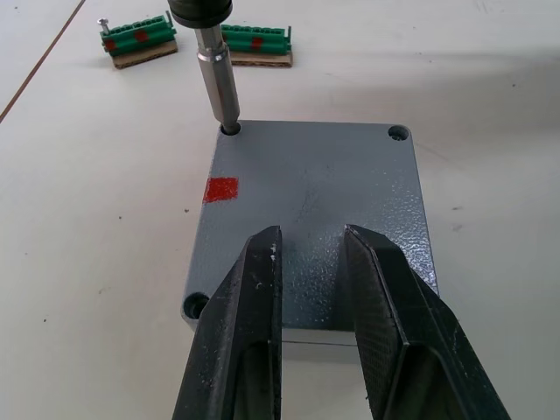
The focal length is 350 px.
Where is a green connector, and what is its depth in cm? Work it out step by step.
Location: (241, 38)
Endpoints: (255, 52), (256, 27)
Size in the image = sqrt((256 - 255)^2 + (52 - 27)^2) = 25 px
Real size: about 1.6 cm
Depth = focal length * real size / size in the image = 350 * 1.6 / 25 = 22.4 cm
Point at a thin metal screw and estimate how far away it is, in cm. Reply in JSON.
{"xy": [101, 22], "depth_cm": 22.8}
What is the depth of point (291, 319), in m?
0.090
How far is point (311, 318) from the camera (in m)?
0.090
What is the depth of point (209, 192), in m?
0.115
